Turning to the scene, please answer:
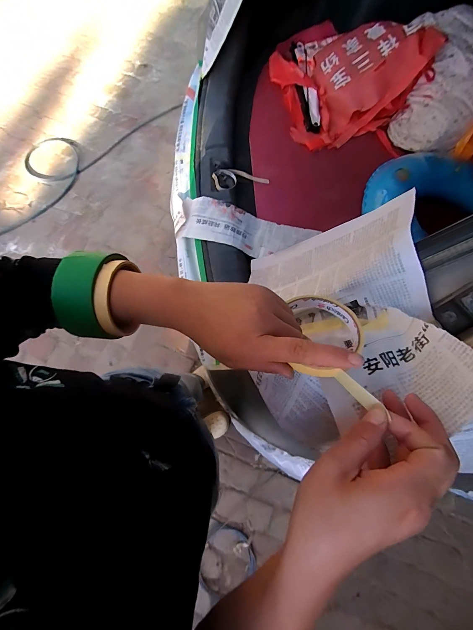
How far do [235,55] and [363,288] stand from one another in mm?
1102

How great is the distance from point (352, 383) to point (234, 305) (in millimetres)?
122

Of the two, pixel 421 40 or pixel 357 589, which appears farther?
pixel 357 589

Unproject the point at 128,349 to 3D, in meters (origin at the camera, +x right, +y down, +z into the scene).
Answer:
(-0.577, 0.185, 1.527)

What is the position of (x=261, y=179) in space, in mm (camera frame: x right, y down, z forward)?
(82, -445, 937)

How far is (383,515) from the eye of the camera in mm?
180

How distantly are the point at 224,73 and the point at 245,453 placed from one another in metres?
1.53

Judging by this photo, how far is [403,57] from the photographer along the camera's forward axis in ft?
2.82

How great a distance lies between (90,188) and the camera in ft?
5.90

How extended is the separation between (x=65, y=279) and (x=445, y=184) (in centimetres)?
98.9

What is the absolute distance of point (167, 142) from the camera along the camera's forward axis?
6.099 ft

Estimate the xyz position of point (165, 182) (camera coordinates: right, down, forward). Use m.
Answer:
(-0.450, -0.840, 1.810)

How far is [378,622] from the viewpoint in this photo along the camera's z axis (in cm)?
118.6

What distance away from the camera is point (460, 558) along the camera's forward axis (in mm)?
1217

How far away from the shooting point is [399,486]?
0.590 ft

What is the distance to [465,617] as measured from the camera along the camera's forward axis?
1154 millimetres

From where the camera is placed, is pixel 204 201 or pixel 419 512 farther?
pixel 204 201

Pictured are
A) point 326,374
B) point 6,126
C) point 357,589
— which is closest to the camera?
point 326,374

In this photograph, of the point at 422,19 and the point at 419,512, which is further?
the point at 422,19

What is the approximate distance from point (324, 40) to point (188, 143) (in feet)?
1.96

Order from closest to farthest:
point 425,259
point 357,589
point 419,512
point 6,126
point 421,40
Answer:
1. point 419,512
2. point 425,259
3. point 421,40
4. point 357,589
5. point 6,126

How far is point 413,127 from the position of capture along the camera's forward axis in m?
0.94

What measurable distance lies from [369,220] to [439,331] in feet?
0.61
